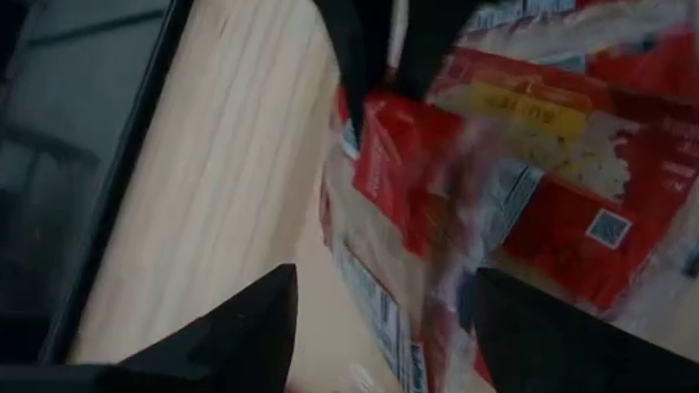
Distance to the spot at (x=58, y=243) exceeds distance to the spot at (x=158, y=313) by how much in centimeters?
Approx. 208.3 cm.
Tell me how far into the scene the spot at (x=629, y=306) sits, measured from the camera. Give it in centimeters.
Approx. 20.7 cm.
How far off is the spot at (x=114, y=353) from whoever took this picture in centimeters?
Approx. 42.1 cm.
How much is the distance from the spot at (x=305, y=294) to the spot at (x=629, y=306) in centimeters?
Approx. 20.5 cm.
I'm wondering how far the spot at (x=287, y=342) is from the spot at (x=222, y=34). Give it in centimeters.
Approx. 48.0 cm.
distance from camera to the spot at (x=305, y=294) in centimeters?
Approx. 32.0 cm.
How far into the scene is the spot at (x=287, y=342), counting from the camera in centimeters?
Approx. 9.5 cm.
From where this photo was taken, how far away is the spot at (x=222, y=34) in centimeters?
Approx. 50.2 cm.
